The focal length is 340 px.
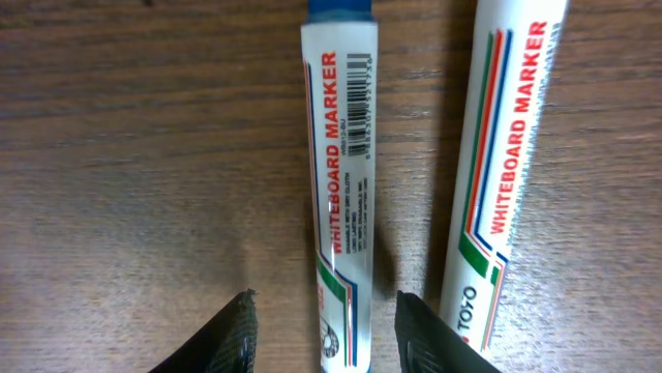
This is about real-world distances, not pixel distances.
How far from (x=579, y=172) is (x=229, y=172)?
0.310ft

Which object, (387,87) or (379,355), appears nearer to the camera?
(387,87)

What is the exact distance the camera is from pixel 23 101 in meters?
0.087

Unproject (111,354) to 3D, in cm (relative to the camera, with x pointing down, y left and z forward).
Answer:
(5.9, 7.6, 11.6)

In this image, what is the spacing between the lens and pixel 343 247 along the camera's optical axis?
81 mm

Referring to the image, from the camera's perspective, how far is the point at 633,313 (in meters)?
0.103

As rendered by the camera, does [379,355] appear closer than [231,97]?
No

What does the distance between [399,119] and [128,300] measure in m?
0.101

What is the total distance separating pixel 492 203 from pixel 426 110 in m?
0.028

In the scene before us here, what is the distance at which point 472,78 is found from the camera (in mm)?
74

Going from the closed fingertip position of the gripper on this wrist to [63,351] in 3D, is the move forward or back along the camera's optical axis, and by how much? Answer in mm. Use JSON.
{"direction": "forward", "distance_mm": 21}

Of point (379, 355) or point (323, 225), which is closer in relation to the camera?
point (323, 225)

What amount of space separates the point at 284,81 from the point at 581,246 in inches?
3.76

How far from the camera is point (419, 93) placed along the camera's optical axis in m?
0.084

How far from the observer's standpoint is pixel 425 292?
4.06 inches

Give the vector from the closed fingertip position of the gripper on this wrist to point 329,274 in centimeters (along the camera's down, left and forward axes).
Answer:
(-1.3, -0.1, -1.0)

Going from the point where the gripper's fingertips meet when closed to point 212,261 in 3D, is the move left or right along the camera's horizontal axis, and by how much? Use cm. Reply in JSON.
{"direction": "left", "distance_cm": 3.5}

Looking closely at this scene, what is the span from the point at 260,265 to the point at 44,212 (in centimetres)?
6.5

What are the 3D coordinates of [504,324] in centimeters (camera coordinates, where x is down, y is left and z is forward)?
(4.4, -5.6, 10.6)

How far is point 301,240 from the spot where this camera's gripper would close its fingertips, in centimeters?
2.0

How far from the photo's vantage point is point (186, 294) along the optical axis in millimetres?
106

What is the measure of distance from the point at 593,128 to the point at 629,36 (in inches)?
0.85

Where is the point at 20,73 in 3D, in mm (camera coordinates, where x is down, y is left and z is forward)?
(-29, 78, 85)

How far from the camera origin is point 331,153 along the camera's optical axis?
73 mm

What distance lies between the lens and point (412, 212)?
94 mm
